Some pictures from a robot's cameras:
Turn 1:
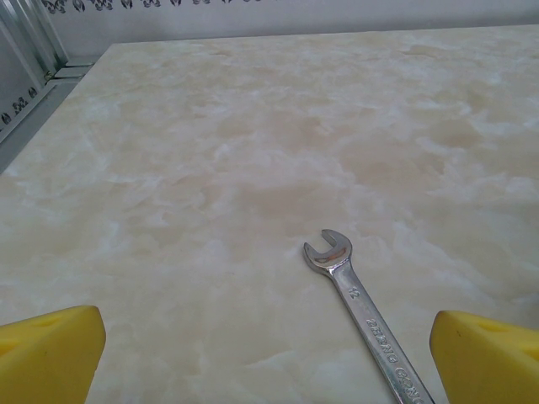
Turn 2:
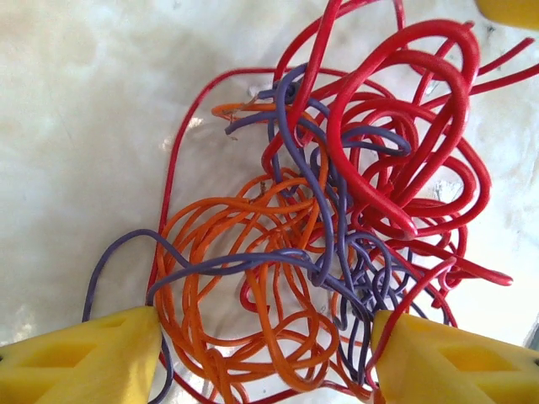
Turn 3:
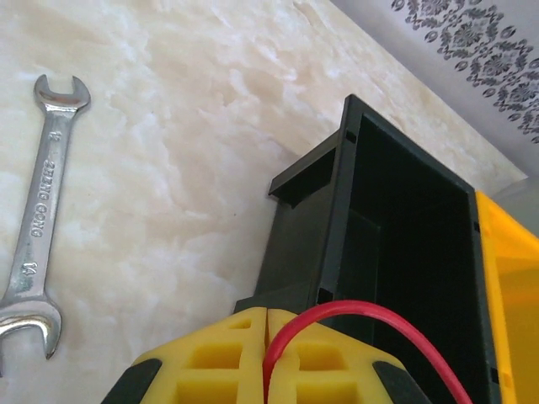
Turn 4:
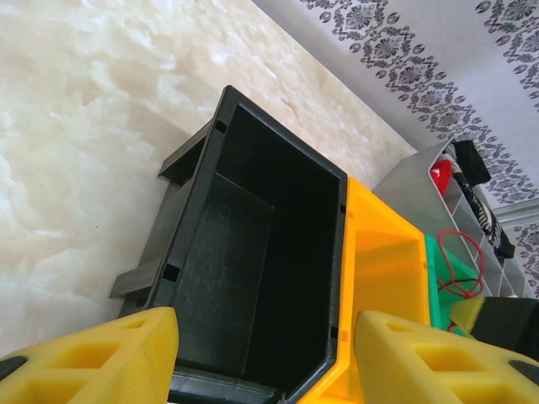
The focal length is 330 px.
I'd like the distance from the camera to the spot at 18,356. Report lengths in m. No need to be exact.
about 0.07 m
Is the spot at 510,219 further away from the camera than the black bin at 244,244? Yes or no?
yes
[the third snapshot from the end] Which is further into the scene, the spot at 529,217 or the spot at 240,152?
the spot at 529,217
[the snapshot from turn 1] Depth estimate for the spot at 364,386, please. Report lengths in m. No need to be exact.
about 0.14 m
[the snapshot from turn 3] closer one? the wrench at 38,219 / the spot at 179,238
the wrench at 38,219
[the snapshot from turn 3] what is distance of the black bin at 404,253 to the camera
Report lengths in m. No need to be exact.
about 0.26 m
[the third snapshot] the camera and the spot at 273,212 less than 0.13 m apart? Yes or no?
no
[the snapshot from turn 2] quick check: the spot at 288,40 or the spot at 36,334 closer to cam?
the spot at 36,334
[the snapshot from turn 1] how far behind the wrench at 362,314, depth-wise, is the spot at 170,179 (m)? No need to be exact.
about 0.08 m
